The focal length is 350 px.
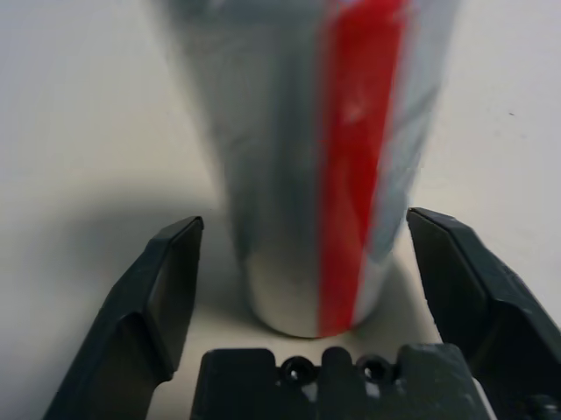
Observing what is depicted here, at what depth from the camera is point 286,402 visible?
5.4 cm

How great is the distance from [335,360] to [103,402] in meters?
0.045

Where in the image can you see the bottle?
[324,149]

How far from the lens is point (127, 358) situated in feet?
0.245

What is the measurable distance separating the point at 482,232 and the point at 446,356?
0.335ft

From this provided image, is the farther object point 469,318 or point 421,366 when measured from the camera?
point 469,318

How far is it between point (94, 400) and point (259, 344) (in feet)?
0.230

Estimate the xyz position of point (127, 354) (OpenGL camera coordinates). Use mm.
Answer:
(-34, -32, -75)

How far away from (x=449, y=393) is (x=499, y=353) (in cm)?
2.9

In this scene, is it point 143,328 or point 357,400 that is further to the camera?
point 143,328

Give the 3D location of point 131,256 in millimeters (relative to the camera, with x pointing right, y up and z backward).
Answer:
(-64, -19, -145)

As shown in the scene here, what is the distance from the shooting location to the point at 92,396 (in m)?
0.062

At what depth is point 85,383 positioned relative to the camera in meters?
0.062

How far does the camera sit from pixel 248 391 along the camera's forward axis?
5.6cm

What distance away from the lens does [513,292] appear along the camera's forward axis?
0.074 m

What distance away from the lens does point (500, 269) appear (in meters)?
0.082

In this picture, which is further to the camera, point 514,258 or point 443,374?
point 514,258

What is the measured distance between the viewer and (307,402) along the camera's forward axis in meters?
0.054
